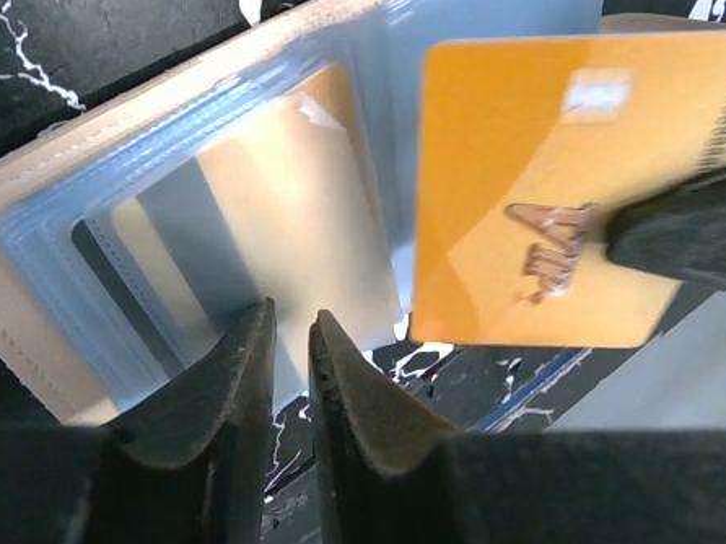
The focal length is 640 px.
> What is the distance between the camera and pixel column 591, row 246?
About 12.6cm
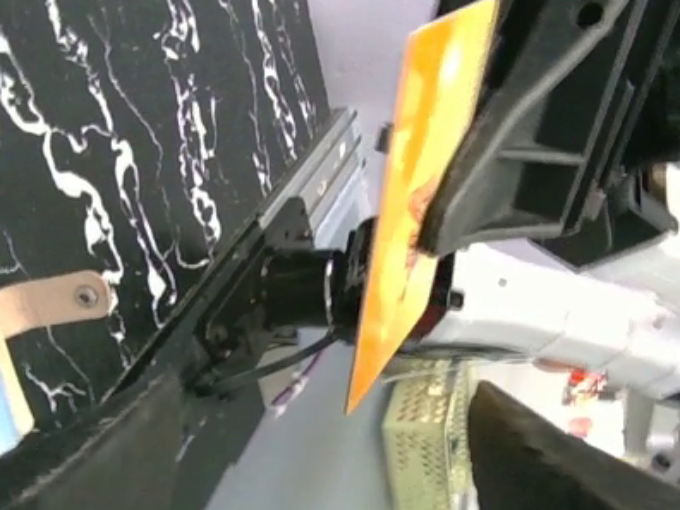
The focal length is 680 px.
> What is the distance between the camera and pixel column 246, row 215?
About 51.3cm
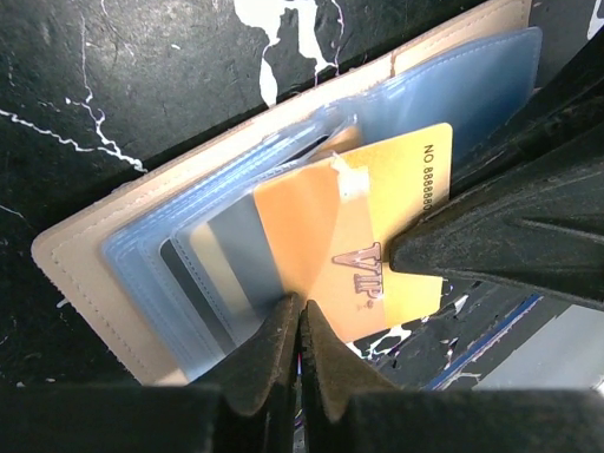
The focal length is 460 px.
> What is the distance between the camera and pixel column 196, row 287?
About 12.2cm
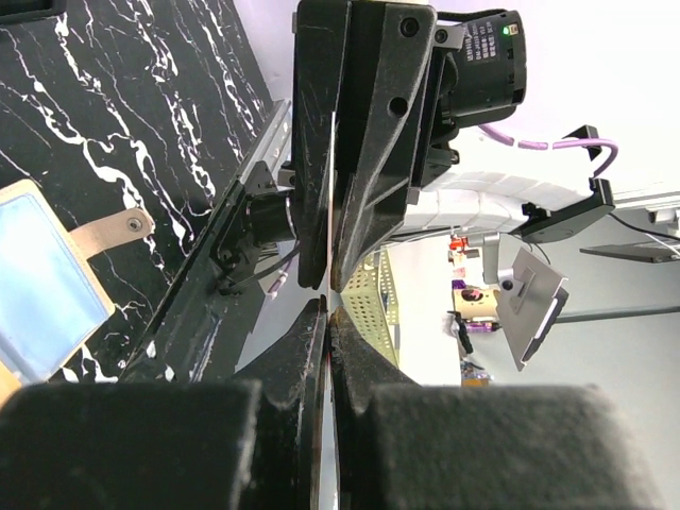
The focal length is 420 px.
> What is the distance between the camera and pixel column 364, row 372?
About 8.3cm
